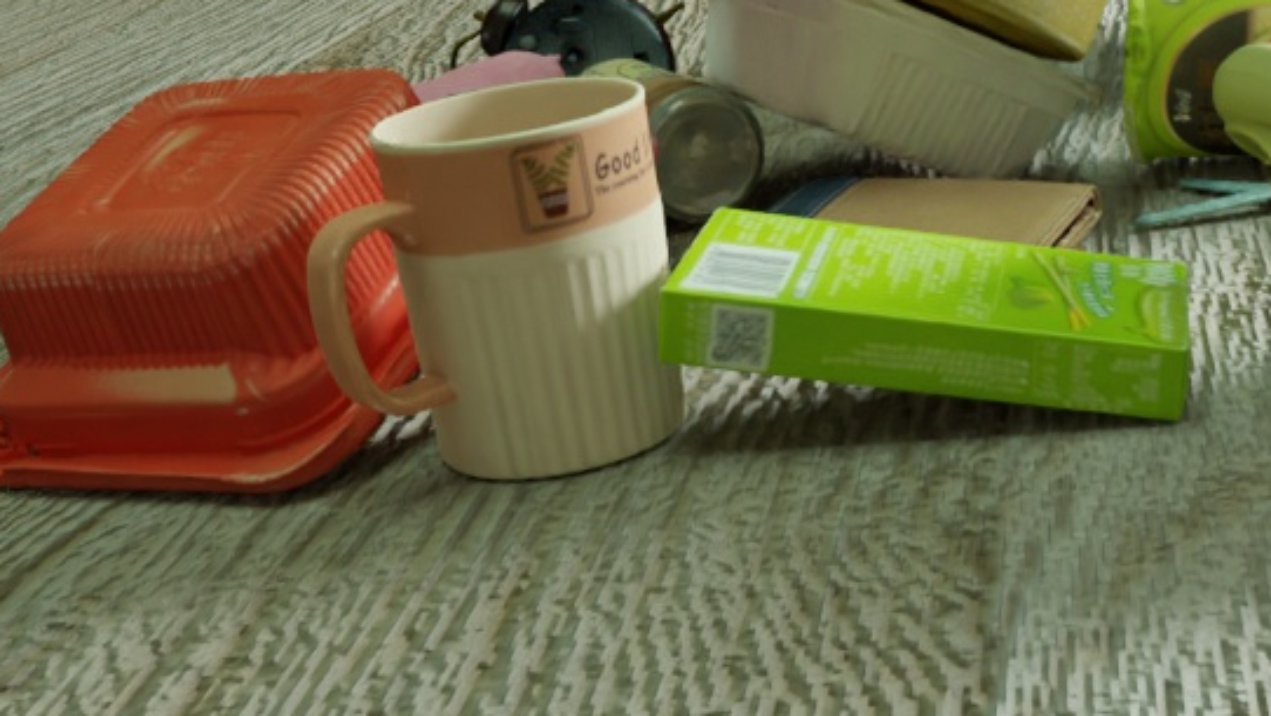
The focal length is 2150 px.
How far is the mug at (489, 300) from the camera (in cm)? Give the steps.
Edge pixels: (494, 87), (494, 481)
Real size ≈ 11.9 cm
Size in pixels = 481 - 87 = 394 px
Distance from the camera = focal length × real size / size in pixels = 2150 × 11.9 / 394 = 64.9 cm
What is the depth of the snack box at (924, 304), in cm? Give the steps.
Edge pixels: (665, 281), (1193, 344)
Real size ≈ 16.4 cm
Size in pixels = √((1193 - 665)² + (344 - 281)²) = 532 px
Distance from the camera = focal length × real size / size in pixels = 2150 × 16.4 / 532 = 66.3 cm
